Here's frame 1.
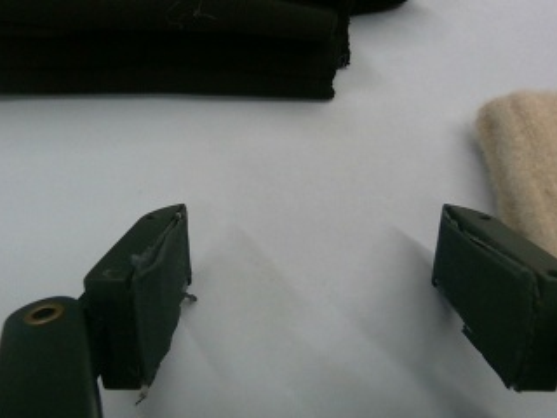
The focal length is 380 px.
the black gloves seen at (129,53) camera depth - 13.8 centimeters
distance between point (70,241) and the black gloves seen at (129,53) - 7.1 centimeters
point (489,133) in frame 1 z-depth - 11.7 centimeters
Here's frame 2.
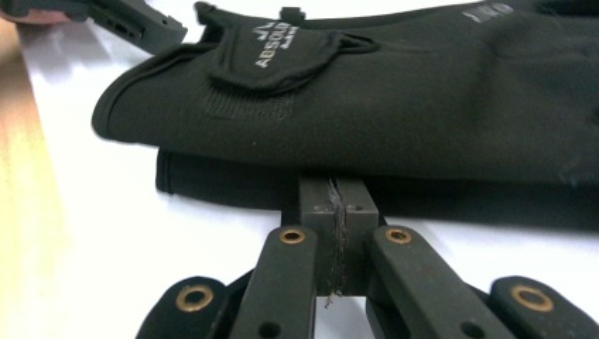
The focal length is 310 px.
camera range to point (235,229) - 10.8 centimeters
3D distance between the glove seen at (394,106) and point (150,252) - 10.9 centimeters
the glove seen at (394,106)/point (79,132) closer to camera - the glove seen at (394,106)
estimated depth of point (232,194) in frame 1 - 12.3 centimeters
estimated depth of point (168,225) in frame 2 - 12.6 centimeters
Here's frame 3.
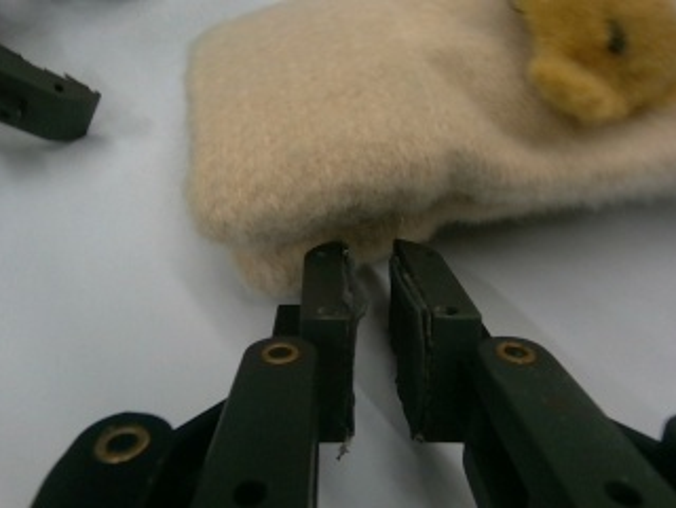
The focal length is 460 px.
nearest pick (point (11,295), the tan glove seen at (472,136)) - the tan glove seen at (472,136)
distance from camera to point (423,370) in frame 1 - 9.8 centimeters
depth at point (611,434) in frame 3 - 5.2 centimeters
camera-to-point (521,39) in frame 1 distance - 15.8 centimeters
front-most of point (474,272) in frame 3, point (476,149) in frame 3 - point (476,149) in frame 3
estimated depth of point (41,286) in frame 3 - 13.0 centimeters
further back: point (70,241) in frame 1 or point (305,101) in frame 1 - point (305,101) in frame 1
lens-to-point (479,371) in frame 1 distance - 9.8 centimeters
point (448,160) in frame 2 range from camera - 9.5 centimeters
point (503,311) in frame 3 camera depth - 11.3 centimeters
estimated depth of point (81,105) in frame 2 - 16.7 centimeters
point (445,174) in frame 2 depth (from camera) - 8.9 centimeters
